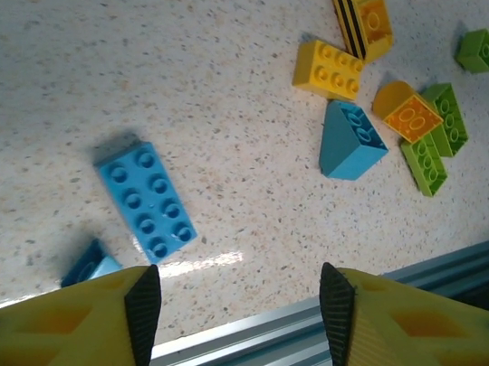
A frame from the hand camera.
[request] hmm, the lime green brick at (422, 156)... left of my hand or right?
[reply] right
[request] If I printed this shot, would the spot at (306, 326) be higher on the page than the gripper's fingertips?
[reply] no
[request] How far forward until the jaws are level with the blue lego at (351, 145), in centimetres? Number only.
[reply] 16.2
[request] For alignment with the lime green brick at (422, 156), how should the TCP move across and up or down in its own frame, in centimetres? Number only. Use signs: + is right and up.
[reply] (16.9, -7.7)
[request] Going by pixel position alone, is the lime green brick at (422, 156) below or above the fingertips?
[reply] above
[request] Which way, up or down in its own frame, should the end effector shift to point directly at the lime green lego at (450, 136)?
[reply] down
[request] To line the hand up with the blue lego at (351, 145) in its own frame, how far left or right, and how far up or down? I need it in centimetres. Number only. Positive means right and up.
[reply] (7.8, -3.5)
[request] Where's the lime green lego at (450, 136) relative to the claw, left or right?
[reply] right
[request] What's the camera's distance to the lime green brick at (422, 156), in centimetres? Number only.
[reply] 32.8
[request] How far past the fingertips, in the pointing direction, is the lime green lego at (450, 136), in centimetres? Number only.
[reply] 23.7
